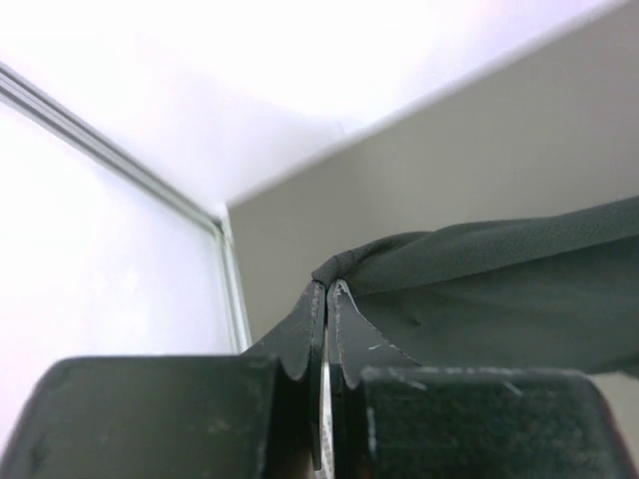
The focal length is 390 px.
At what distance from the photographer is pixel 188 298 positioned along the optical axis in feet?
2.254

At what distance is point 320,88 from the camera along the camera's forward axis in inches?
25.99

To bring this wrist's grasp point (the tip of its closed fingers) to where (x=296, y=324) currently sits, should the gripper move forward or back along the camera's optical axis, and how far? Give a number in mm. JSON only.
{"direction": "back", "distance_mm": 51}

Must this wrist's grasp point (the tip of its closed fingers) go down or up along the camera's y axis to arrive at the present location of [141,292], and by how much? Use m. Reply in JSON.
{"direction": "down", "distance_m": 0.060}

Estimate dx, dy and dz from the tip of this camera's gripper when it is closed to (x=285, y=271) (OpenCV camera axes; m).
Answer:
(-0.073, 0.039, 0.567)

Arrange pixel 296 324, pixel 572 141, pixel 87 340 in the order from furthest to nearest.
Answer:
pixel 572 141 > pixel 87 340 > pixel 296 324

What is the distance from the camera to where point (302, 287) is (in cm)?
68.9

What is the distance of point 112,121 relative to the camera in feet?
1.974

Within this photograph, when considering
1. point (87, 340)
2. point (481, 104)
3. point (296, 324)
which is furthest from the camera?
point (481, 104)

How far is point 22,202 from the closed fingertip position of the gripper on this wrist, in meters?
0.483

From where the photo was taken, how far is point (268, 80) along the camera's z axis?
62.0 centimetres

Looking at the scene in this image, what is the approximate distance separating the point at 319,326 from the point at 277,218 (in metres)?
0.689

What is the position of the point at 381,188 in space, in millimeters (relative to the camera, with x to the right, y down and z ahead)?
(104, -94, 709)

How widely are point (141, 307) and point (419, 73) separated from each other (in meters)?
0.605

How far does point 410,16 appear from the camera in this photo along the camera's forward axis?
0.598 metres

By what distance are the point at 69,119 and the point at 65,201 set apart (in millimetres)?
137

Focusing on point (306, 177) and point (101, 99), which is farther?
point (306, 177)

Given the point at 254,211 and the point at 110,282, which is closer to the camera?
the point at 110,282

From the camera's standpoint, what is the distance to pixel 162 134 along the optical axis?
647mm

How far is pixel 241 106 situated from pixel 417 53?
1.022 feet

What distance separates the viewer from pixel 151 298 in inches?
23.66

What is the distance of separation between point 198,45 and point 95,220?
0.950ft

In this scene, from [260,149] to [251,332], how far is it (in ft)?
1.115

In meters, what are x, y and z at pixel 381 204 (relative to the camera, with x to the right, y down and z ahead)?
(0.102, -0.064, 0.694)

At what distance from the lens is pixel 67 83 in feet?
1.752

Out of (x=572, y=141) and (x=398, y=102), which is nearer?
(x=572, y=141)

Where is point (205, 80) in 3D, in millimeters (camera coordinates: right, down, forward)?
(-182, -244, 590)
